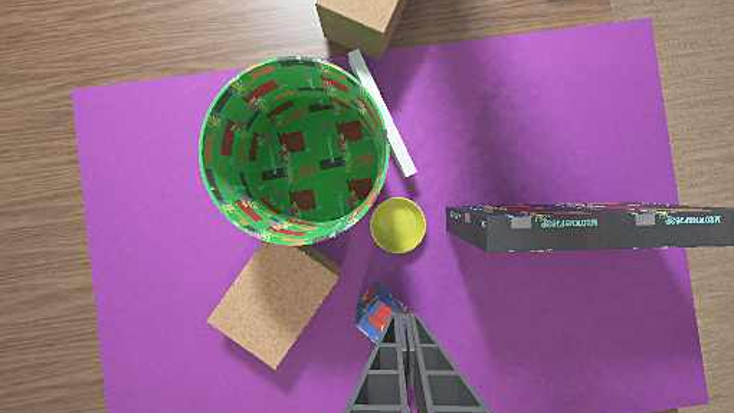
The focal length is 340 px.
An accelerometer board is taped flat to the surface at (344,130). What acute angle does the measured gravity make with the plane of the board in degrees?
90 deg
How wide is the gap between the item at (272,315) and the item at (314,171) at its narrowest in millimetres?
12mm
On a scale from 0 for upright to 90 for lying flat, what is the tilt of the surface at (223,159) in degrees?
0 deg
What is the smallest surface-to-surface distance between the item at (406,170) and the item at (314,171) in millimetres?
9mm
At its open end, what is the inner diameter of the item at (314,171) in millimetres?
116mm
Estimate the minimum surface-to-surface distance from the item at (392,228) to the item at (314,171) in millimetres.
11mm
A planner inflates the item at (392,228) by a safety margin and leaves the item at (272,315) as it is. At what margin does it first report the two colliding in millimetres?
42mm
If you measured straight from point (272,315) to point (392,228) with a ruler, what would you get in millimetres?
132mm
